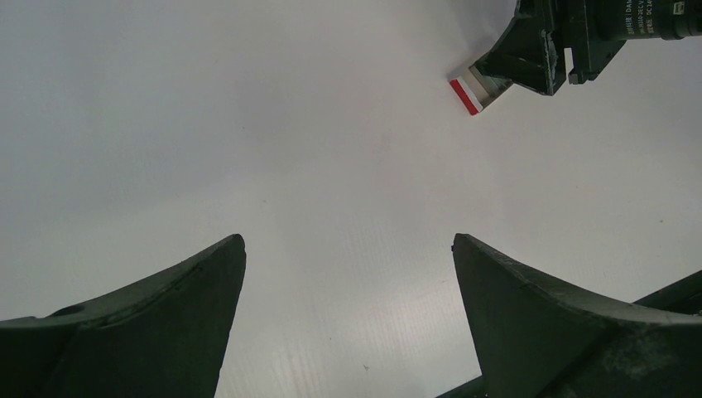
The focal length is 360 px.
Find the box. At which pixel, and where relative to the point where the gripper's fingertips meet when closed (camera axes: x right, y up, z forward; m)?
[468, 92], offset (0.104, 0.115, 0.169)

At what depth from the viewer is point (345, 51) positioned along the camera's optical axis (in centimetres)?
29.8

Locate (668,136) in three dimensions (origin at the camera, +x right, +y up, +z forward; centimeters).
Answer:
(34.6, 7.2, 38.9)

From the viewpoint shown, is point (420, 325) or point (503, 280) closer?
point (503, 280)

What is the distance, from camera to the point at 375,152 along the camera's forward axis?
11.91 inches

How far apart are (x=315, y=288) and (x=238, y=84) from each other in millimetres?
171

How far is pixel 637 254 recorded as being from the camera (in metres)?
0.373

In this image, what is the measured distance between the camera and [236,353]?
0.271m

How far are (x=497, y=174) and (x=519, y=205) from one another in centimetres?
3.7

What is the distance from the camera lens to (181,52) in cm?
26.6

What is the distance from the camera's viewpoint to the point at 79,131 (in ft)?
0.813

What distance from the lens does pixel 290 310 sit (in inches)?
11.08

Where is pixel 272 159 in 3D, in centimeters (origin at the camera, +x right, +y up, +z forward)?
(-6.4, 3.3, 28.1)

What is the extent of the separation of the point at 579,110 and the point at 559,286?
34.2 cm

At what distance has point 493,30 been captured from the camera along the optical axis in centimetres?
33.6

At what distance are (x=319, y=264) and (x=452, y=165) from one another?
0.146 m

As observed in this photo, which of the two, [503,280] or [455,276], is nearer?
[503,280]
